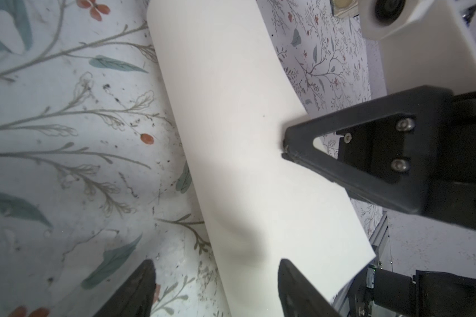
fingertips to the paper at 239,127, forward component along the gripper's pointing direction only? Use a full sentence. In the pointing direction, the distance still to close between the jaws and the paper at 239,127 is 1.6 in.
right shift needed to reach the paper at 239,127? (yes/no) yes
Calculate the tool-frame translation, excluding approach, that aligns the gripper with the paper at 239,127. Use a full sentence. The in-plane displacement from the gripper axis to the paper at 239,127 amounts to 0.6 in right and 2.2 in up.
